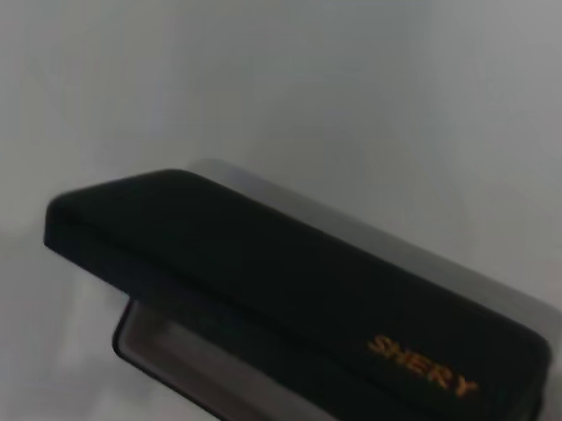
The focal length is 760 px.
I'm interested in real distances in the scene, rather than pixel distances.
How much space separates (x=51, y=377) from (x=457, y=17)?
0.803 feet

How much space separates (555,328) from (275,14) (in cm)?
16.9

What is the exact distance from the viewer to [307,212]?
0.993 ft

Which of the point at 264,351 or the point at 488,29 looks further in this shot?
the point at 488,29

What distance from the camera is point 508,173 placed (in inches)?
10.55

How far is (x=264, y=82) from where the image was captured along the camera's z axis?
0.323m

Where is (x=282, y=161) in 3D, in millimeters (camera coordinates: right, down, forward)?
(1, -20, 312)

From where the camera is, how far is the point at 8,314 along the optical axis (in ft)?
1.274

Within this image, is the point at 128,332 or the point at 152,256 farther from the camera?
the point at 128,332

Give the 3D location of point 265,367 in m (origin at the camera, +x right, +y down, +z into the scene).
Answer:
(-0.004, 0.043, 0.213)

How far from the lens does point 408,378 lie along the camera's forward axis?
0.654 feet

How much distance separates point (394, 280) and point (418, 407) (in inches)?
2.34

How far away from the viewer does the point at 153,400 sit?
337mm

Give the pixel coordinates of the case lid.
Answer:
(299, 314)

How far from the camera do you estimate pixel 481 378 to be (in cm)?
20.4

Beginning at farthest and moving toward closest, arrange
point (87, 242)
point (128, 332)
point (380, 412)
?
1. point (128, 332)
2. point (87, 242)
3. point (380, 412)

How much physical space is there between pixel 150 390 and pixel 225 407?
0.054 metres

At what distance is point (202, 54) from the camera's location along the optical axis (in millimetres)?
340
